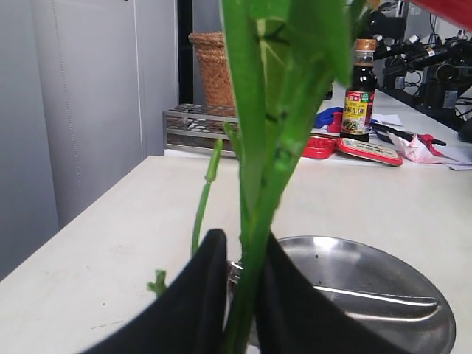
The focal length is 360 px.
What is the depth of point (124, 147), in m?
1.43
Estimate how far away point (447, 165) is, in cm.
75.9
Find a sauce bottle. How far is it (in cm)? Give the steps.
Location: (359, 95)
Edge pixels: (353, 138), (368, 39)
Span in pixels = sqrt((368 - 353)^2 + (138 - 39)^2) = 100 px
True span ≈ 21.9 cm
Depth = focal length * true span / span in pixels = 360 * 21.9 / 100 = 78.8 cm
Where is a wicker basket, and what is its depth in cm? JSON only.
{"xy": [209, 44], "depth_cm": 87.3}
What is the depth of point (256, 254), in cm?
9.5
